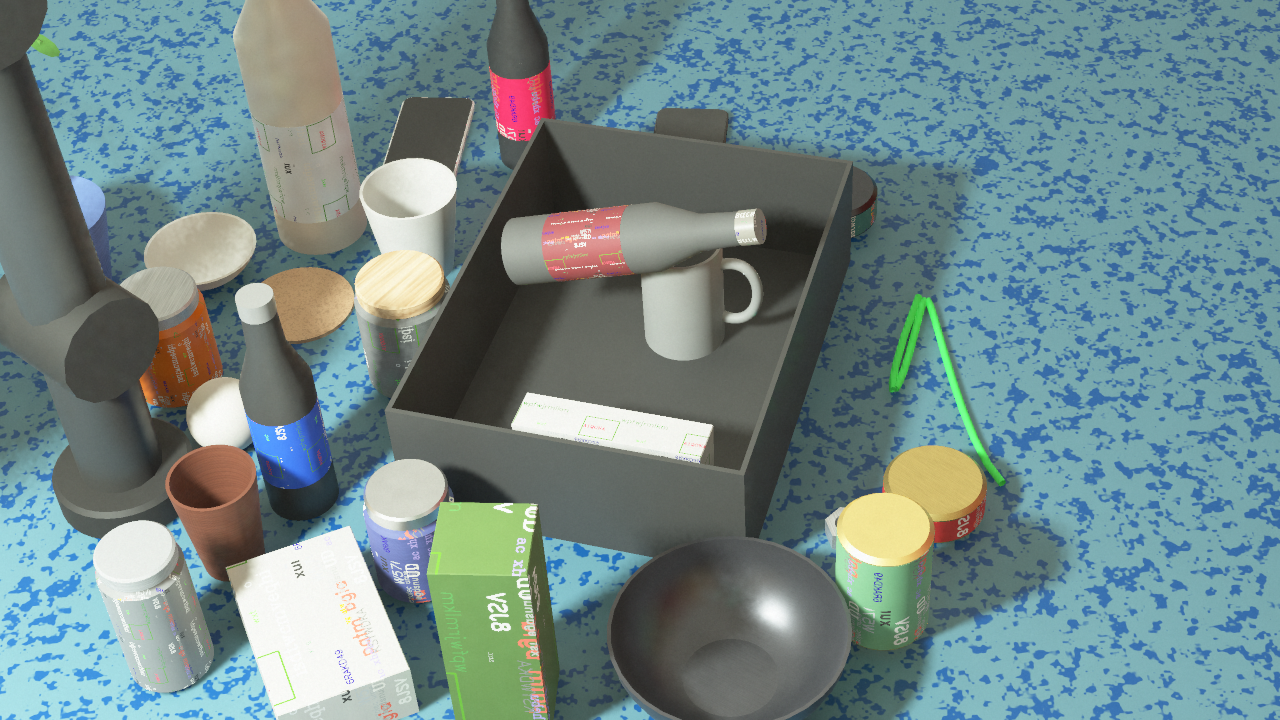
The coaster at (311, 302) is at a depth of 1.88 m.
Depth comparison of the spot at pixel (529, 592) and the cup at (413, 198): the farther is the cup at (413, 198).
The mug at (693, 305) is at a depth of 1.75 m.
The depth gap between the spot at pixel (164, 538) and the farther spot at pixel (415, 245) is 0.35 m.
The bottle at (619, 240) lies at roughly 1.69 m from the camera.
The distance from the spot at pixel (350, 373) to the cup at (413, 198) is 0.20 m.
